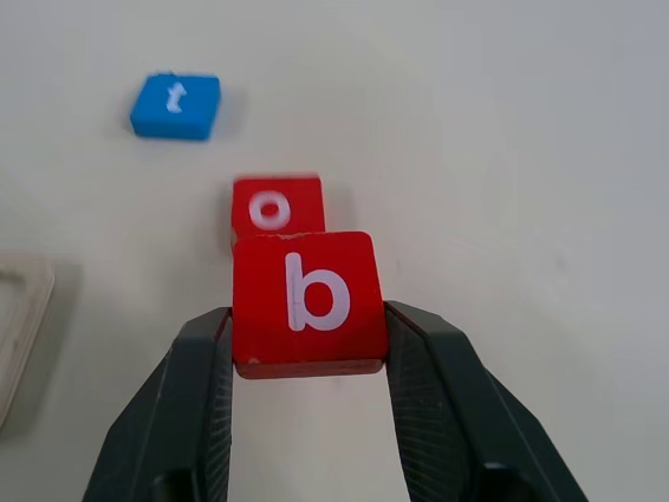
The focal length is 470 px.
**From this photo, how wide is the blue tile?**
Something like 3.3 cm.

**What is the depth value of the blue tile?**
Its depth is about 18.9 cm.

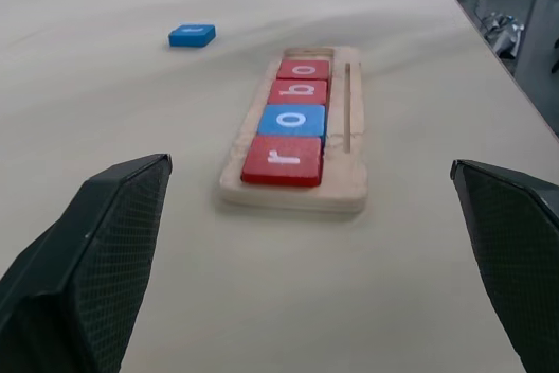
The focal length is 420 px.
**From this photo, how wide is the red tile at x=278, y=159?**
Something like 3.0 cm.

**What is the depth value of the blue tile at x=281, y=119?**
Its depth is about 19.2 cm.

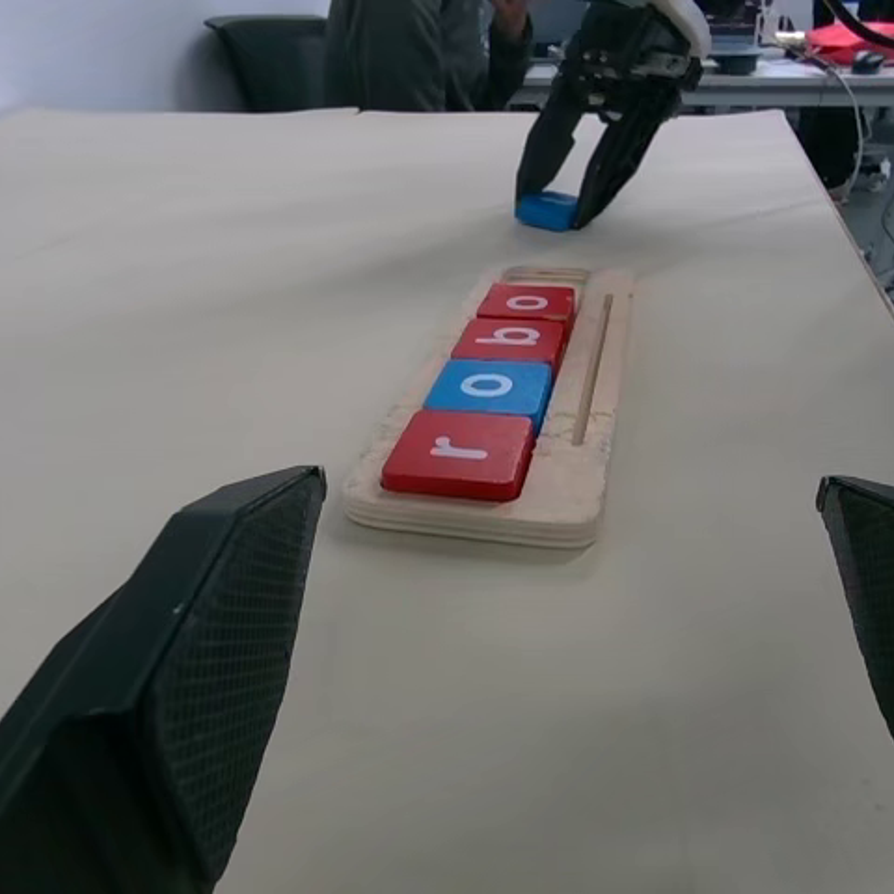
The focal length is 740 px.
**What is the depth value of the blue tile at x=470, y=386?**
Its depth is about 19.0 cm.

